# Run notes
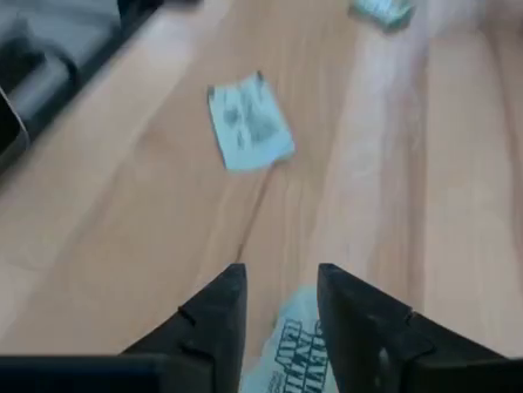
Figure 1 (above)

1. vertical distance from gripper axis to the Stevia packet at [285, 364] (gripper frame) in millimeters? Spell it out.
down thirty-four millimetres
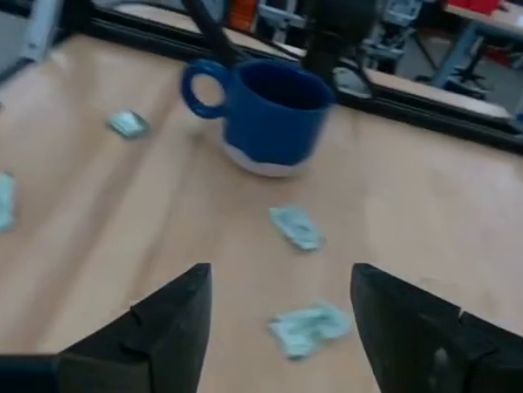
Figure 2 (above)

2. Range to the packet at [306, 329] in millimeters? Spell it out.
two hundred seventy-five millimetres
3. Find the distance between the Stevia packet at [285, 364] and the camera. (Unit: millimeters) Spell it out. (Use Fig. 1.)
one hundred twenty-four millimetres
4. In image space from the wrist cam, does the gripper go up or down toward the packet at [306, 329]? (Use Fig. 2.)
down
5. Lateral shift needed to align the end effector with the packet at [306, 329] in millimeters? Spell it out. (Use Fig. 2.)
right thirty-five millimetres
